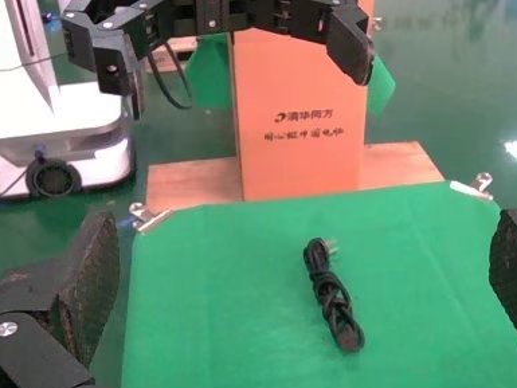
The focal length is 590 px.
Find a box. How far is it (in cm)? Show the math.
Location: (301, 102)
Opposite edges: (235, 114), (365, 114)
Span in the image = 365 - 235 = 130 px
Real span: about 36.0 cm
Distance = focal length * real span / span in the image = 590 * 36.0 / 130 = 163.4 cm
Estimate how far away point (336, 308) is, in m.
0.77
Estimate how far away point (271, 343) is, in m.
0.73
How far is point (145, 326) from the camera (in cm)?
76.6
